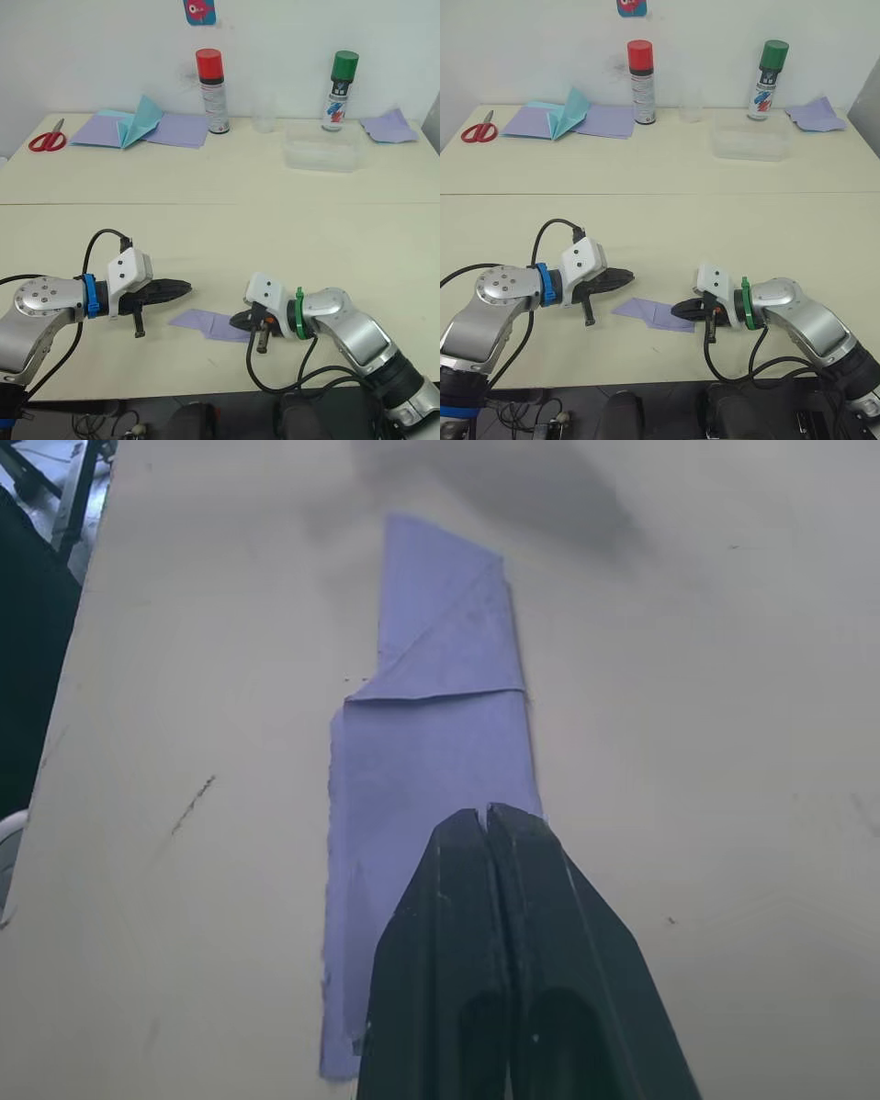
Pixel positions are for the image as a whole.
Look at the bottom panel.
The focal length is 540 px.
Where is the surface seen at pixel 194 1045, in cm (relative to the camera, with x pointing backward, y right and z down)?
(-9.1, -4.2, 4.8)

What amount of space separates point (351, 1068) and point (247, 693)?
0.285 ft

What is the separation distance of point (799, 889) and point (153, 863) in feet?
0.40

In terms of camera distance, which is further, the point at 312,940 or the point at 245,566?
the point at 245,566

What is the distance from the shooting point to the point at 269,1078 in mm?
86

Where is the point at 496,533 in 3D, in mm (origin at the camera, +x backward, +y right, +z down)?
(-149, 15, -65)

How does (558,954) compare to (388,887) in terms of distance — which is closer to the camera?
(558,954)

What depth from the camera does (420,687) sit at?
0.12 metres

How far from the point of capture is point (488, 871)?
2.90 inches

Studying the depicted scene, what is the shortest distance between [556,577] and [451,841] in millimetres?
85

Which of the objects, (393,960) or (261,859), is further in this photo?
(261,859)

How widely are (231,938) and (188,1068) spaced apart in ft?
0.07

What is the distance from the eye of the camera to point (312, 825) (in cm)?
10.8

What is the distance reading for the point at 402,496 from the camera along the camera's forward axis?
0.540 ft

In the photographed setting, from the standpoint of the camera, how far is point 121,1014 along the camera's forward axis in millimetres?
96

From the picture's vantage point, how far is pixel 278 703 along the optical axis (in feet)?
0.42

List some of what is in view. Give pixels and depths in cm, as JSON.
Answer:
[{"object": "long narrow strip", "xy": [434, 755], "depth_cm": 11.2}]

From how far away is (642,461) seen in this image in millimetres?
158
